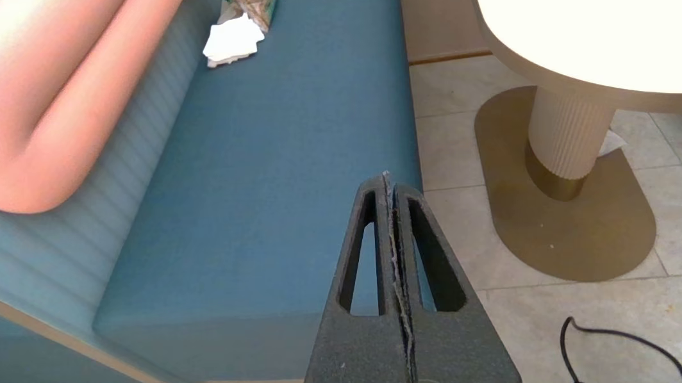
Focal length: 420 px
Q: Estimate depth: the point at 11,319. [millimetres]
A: It's about 636 millimetres away.
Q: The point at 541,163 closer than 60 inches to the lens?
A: yes
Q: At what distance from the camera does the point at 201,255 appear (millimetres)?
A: Estimated at 714 millimetres.
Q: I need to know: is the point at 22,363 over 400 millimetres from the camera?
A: yes
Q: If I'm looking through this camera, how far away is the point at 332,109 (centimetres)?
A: The camera is 87.1 centimetres from the point at 332,109.
